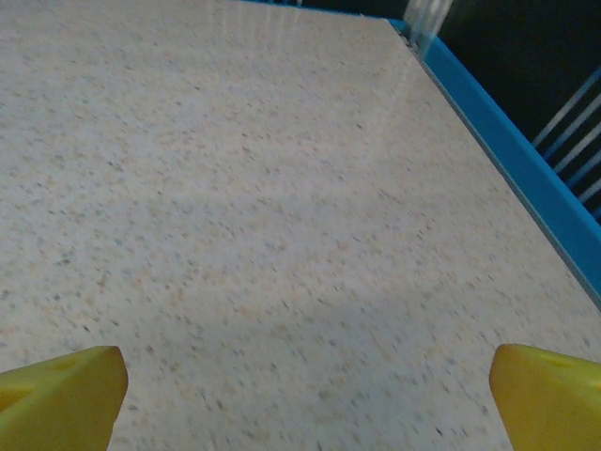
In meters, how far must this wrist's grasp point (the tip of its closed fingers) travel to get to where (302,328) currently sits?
0.095

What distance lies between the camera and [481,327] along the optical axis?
20.8cm

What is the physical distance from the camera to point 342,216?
23.9 cm

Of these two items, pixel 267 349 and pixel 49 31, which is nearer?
pixel 267 349

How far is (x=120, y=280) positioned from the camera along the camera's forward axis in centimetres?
18.2

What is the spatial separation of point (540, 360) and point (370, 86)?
32.1 cm

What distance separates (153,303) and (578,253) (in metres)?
0.334

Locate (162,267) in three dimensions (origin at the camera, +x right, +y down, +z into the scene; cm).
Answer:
(-7.3, 2.0, 19.2)

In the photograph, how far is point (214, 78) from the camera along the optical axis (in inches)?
12.17

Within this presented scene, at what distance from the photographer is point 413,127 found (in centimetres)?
32.3

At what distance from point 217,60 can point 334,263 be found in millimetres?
225

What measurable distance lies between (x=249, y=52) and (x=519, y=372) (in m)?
0.347

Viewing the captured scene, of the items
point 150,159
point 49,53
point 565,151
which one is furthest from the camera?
point 565,151

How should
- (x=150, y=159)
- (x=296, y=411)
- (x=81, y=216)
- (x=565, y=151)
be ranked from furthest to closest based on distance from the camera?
(x=565, y=151) → (x=150, y=159) → (x=81, y=216) → (x=296, y=411)

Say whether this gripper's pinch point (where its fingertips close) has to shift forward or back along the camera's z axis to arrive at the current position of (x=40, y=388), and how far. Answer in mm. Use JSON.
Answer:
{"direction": "back", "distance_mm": 23}

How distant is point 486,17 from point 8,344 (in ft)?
1.675

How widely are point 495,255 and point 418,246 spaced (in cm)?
5.6

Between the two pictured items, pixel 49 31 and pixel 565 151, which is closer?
pixel 49 31

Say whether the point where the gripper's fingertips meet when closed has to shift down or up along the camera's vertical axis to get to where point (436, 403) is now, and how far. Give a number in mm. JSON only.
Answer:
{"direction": "down", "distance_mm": 49}

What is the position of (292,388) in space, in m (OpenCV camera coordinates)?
(-0.004, 0.073, 0.167)

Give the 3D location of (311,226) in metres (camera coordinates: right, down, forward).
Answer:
(0.006, -0.001, 0.229)

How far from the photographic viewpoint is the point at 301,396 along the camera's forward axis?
0.544 ft

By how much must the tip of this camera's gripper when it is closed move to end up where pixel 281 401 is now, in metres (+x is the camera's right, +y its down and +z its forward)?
(-0.011, 0.042, 0.070)

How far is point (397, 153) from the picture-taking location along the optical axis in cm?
29.5

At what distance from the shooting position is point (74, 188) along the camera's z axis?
211 mm

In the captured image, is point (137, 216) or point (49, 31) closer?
point (137, 216)

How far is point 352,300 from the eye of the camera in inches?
7.96
